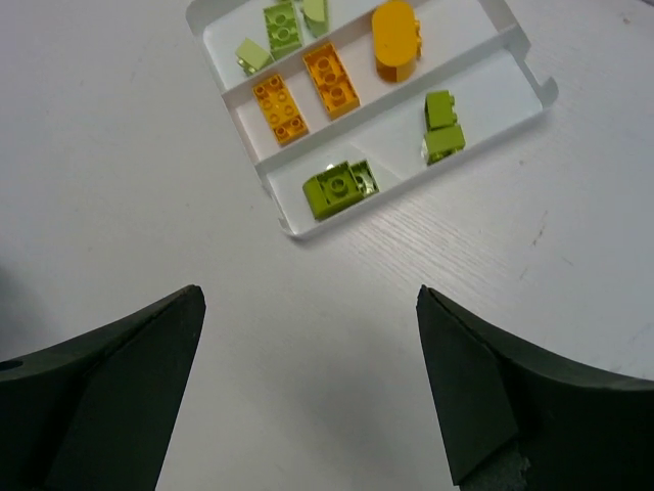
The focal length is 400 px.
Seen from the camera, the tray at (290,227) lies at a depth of 39.3 centimetres.
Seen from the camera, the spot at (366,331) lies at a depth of 37.2 centimetres.
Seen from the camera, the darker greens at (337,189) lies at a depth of 35.7 centimetres.
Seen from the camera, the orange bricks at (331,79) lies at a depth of 38.5 centimetres.
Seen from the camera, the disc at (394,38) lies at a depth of 35.7 centimetres.
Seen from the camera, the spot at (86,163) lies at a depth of 44.2 centimetres.
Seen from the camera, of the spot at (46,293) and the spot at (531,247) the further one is the spot at (46,293).
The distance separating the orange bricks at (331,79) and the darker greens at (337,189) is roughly 11.5 centimetres.
